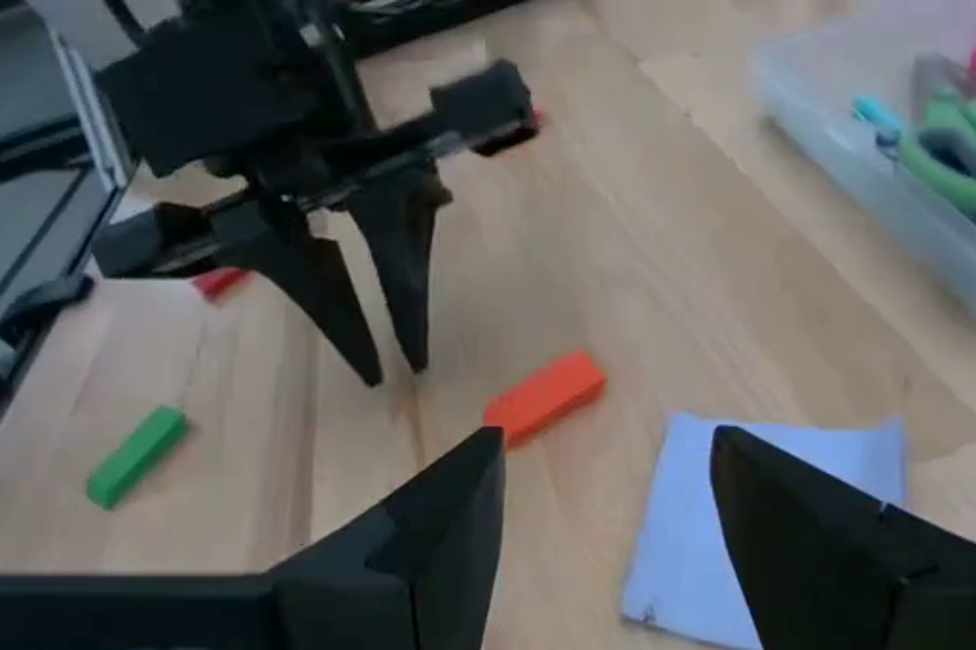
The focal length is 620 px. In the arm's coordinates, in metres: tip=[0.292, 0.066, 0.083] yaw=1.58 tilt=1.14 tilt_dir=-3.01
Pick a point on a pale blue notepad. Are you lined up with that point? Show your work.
Pale blue notepad: pixel (683, 597)
Spot straight below the gripper: (673, 629)
Offset right in the image: about 0.004 m
Offset up in the image: about 0.008 m
Image right, in the arm's axes = (cos(yaw), sin(yaw)) = (cos(1.58), sin(1.58)) = (-0.009, 1.000)
Image up, in the arm's axes = (-sin(yaw), cos(yaw)) = (-1.000, -0.009)
Move = offset right * image right + offset up * image up = 0.004 * (-0.009, 1.000) + 0.008 * (-1.000, -0.009) = (-0.008, 0.004) m
Goal = tip + move = (0.292, 0.066) + (-0.008, 0.004) = (0.284, 0.070) m
Distance to move = sqrt((-0.008)^2 + 0.004^2) = 0.009 m
Lined up (within 0.02 m)? 0.009 < 0.02, so yes
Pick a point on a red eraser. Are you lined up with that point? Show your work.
Red eraser: pixel (565, 385)
Spot straight below the gripper: (673, 629)
Offset right in the image: about -0.029 m
Offset up in the image: about 0.094 m
Image right, in the arm's axes = (cos(yaw), sin(yaw)) = (cos(1.58), sin(1.58)) = (-0.009, 1.000)
Image up, in the arm's axes = (-sin(yaw), cos(yaw)) = (-1.000, -0.009)
Move = offset right * image right + offset up * image up = -0.029 * (-0.009, 1.000) + 0.094 * (-1.000, -0.009) = (-0.094, -0.030) m
Goal = tip + move = (0.292, 0.066) + (-0.094, -0.030) = (0.198, 0.036) m
Distance to move = sqrt((-0.094)^2 + (-0.030)^2) = 0.099 m
Lined up (within 0.02 m)? 0.099 >= 0.02, so no
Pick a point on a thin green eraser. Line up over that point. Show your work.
Thin green eraser: pixel (160, 429)
Spot straight below the gripper: (673, 629)
Offset right in the image: about -0.221 m
Offset up in the image: about 0.105 m
Image right, in the arm's axes = (cos(yaw), sin(yaw)) = (cos(1.58), sin(1.58)) = (-0.009, 1.000)
Image up, in the arm's axes = (-sin(yaw), cos(yaw)) = (-1.000, -0.009)
Move = offset right * image right + offset up * image up = -0.221 * (-0.009, 1.000) + 0.105 * (-1.000, -0.009) = (-0.103, -0.222) m
Goal = tip + move = (0.292, 0.066) + (-0.103, -0.222) = (0.189, -0.156) m
Distance to move = sqrt((-0.103)^2 + (-0.222)^2) = 0.245 m
Lined up to begin with (within 0.02 m)? 0.245 >= 0.02, so no
